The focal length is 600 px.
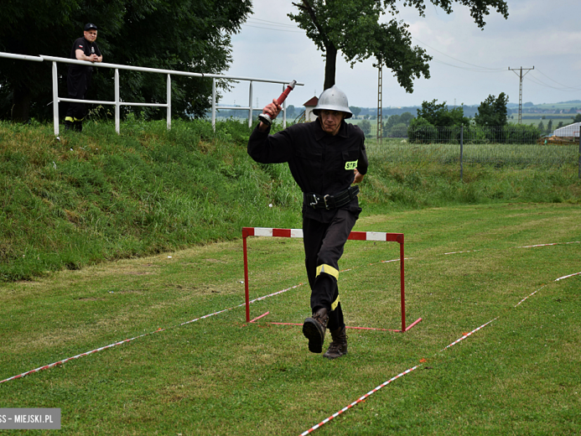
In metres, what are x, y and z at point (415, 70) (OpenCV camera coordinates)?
(7.91, -9.37, 37.80)

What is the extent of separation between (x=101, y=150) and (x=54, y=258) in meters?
3.85

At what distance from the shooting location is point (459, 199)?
1956 cm

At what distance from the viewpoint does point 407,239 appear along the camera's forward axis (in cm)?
1195

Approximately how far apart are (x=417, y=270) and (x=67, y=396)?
5769 millimetres

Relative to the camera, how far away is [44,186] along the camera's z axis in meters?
10.2

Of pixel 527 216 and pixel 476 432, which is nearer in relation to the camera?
pixel 476 432

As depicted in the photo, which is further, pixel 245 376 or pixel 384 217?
pixel 384 217

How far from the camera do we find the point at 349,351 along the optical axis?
5271 mm

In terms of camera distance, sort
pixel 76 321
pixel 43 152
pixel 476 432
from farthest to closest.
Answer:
1. pixel 43 152
2. pixel 76 321
3. pixel 476 432

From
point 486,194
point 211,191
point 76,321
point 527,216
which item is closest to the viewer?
point 76,321

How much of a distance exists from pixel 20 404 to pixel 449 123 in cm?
5621

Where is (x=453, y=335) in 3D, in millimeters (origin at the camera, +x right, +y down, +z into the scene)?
(1540, 1116, 5657)

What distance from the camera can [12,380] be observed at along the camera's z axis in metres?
4.51

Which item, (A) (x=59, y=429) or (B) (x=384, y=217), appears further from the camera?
(B) (x=384, y=217)

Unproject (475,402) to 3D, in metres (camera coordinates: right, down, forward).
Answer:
(1.27, 1.27, 4.11)

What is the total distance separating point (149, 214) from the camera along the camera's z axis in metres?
11.2

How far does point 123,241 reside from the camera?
10.1 meters

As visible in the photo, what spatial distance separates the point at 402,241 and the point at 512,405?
1873mm

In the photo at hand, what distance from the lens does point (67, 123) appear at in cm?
1233

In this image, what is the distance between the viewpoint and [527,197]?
19.4 m

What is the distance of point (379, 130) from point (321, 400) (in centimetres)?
3625

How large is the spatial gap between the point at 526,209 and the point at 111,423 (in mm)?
15847
